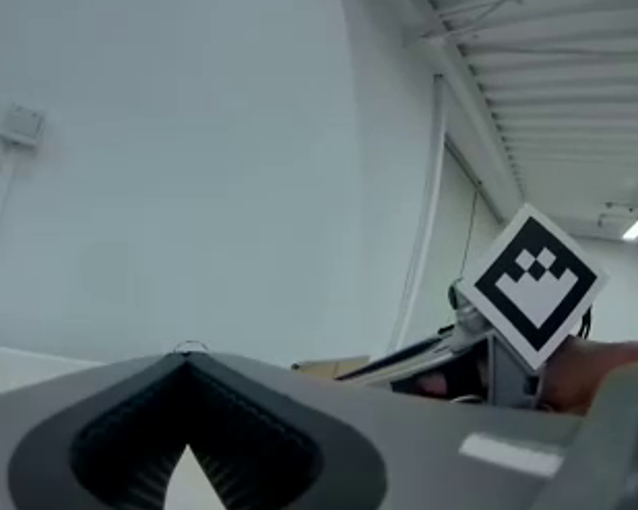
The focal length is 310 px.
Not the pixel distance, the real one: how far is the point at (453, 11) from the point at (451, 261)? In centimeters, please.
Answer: 240.6
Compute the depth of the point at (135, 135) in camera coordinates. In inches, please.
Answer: 24.0
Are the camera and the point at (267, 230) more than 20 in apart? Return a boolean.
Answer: True
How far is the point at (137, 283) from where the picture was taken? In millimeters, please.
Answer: 694
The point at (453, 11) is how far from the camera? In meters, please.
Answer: 1.741
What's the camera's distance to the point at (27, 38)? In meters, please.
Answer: 0.358
